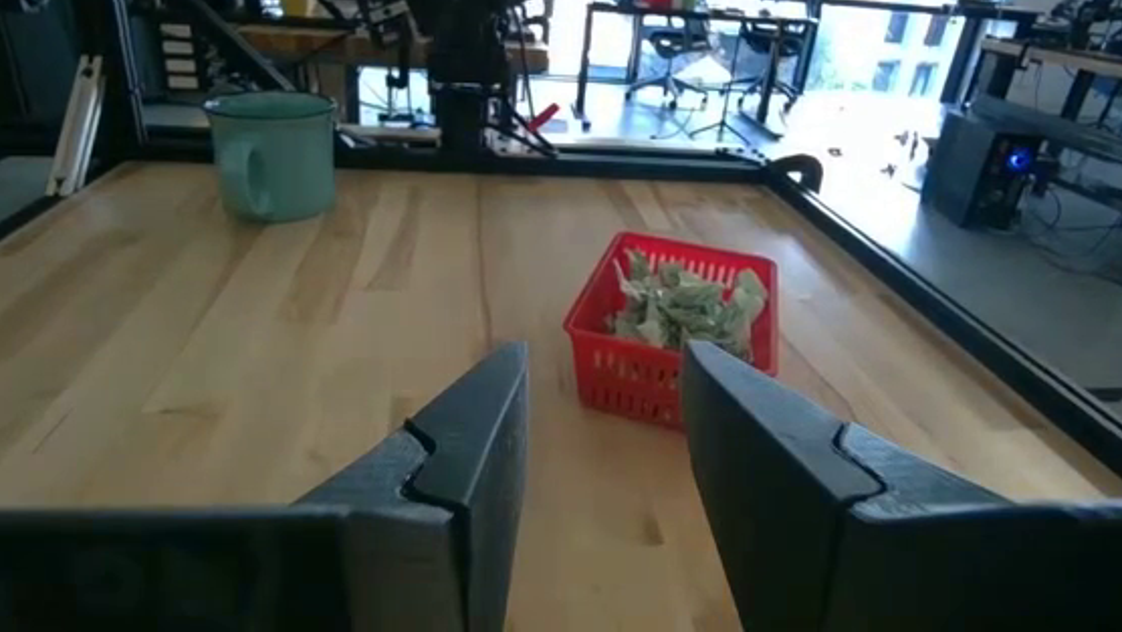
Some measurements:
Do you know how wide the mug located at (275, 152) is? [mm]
97
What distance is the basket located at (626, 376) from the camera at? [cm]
35.7
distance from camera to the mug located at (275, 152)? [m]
0.549
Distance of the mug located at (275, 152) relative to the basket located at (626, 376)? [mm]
369
